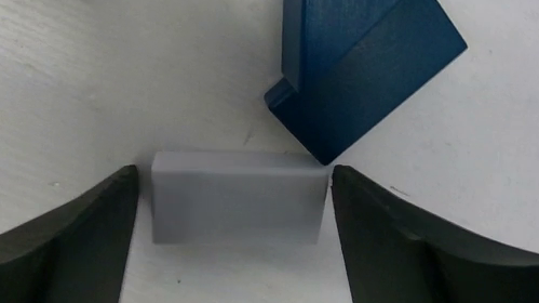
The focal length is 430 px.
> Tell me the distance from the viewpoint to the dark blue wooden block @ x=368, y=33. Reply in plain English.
In camera coordinates, the dark blue wooden block @ x=368, y=33 has a depth of 4.7 in.
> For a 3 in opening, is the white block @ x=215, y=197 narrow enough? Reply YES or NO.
YES
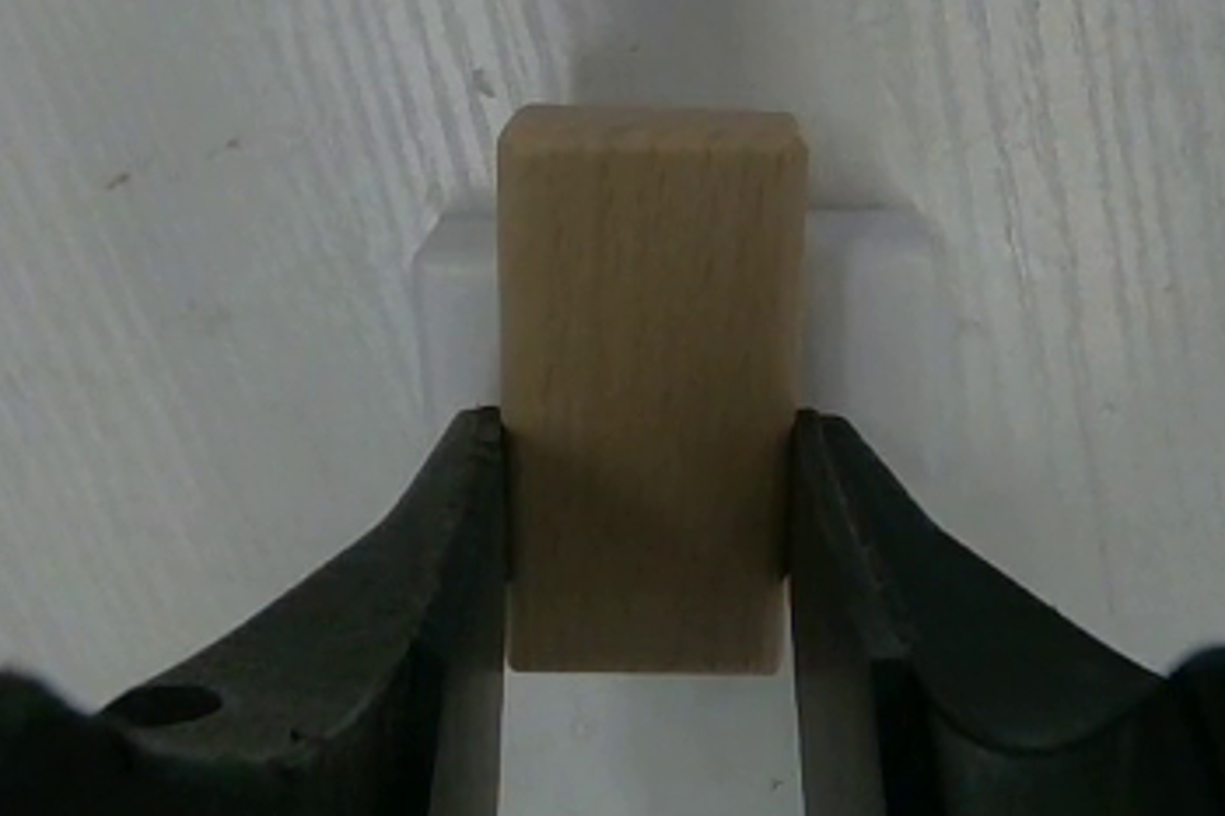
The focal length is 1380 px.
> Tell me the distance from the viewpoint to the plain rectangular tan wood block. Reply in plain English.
In camera coordinates, the plain rectangular tan wood block has a depth of 5.1 in.
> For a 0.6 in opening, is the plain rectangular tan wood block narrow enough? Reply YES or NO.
NO
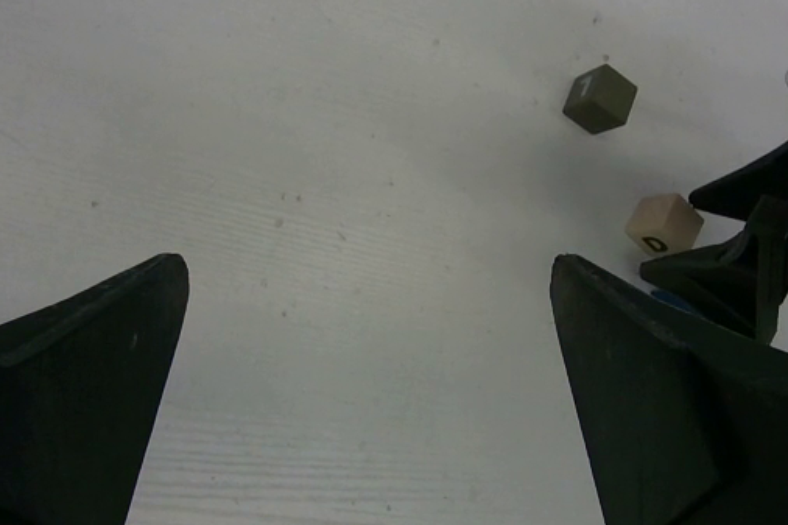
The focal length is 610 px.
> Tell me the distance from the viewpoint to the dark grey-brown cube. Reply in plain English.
In camera coordinates, the dark grey-brown cube has a depth of 14.6 in.
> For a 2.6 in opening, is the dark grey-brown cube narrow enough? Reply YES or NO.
YES
